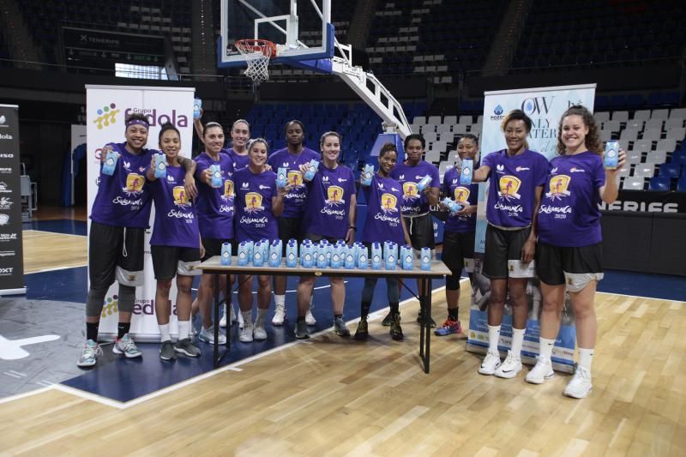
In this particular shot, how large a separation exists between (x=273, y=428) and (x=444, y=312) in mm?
3261

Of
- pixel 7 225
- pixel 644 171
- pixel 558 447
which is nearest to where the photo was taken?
pixel 558 447

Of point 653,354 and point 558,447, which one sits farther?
point 653,354

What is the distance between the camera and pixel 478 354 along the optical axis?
4.48m

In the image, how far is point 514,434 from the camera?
301 centimetres

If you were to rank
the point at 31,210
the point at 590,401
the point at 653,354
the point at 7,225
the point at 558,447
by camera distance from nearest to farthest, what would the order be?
1. the point at 558,447
2. the point at 590,401
3. the point at 653,354
4. the point at 7,225
5. the point at 31,210

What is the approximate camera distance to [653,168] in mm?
10742

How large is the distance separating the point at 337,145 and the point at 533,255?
1.92 m

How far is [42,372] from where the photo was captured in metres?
3.79

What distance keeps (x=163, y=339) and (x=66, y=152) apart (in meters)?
15.9

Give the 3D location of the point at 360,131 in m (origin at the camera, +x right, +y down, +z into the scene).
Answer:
(0.54, -2.95, 15.99)

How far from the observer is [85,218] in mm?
13852

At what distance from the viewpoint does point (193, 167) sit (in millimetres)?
4078

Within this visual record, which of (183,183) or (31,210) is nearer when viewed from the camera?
(183,183)

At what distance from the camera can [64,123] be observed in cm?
1750

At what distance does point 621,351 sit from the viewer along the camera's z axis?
180 inches

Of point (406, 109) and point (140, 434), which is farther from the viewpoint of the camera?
point (406, 109)

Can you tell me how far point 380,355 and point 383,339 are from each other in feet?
1.51

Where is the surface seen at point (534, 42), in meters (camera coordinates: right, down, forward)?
(5.62, -5.45, 15.38)

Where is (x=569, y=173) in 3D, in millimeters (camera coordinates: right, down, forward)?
(1508, -365, 3490)

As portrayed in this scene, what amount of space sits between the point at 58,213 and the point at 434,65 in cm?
1202

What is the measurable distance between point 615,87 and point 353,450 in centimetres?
1340

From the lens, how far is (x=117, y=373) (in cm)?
381
